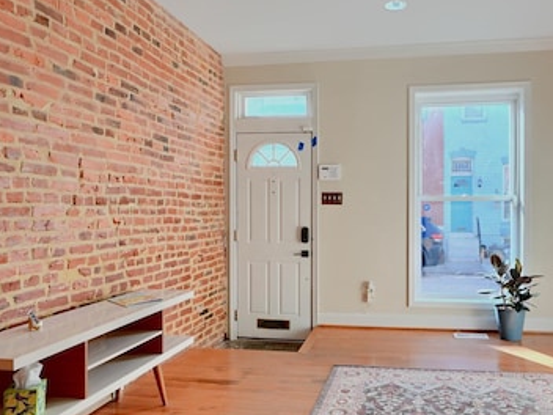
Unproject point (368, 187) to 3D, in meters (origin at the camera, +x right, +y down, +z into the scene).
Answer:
(0.95, -0.20, 4.08)

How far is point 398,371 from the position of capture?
2933 mm

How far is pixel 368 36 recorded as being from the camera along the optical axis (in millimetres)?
3691

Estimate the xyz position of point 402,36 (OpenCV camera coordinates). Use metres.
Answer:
(1.18, -1.57, 3.64)

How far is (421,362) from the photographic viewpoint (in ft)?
10.1

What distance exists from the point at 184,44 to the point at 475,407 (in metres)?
3.51

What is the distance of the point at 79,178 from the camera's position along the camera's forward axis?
2.54 metres

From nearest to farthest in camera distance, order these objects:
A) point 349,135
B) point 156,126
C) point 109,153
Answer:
1. point 109,153
2. point 156,126
3. point 349,135

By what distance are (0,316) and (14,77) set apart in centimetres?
111

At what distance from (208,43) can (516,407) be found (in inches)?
152

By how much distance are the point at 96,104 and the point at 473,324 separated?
3.63 m

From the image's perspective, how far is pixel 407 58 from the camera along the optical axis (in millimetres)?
3907

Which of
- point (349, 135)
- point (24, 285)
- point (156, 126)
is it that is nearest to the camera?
point (24, 285)

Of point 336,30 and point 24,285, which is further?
point 336,30

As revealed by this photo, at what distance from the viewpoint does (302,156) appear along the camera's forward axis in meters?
4.26

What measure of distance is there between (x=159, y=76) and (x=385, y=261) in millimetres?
2611

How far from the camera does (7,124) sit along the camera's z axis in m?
2.13

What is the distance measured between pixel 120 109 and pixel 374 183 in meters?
2.35

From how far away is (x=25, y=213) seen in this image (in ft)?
7.26

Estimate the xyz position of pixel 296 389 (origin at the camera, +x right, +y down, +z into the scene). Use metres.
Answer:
(0.15, 1.19, 2.76)

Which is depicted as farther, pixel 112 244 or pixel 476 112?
pixel 476 112

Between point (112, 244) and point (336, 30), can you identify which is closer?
point (112, 244)

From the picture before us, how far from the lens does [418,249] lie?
13.0 ft
